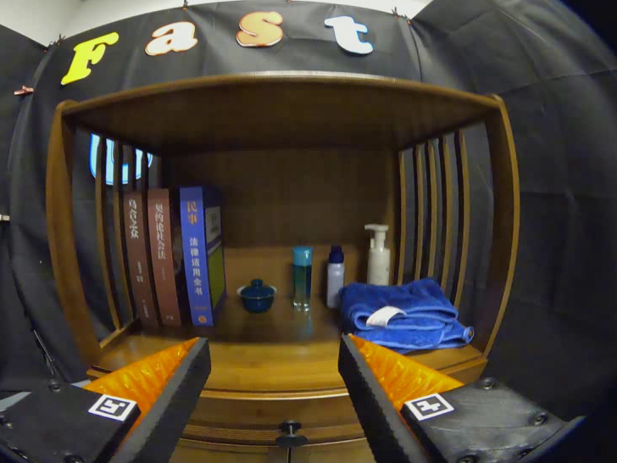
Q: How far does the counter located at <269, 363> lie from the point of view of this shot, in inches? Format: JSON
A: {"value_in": 13.8}
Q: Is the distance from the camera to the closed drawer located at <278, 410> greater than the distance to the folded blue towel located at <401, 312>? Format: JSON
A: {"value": false}
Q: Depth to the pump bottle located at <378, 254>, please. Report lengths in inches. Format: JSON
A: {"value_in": 21.5}
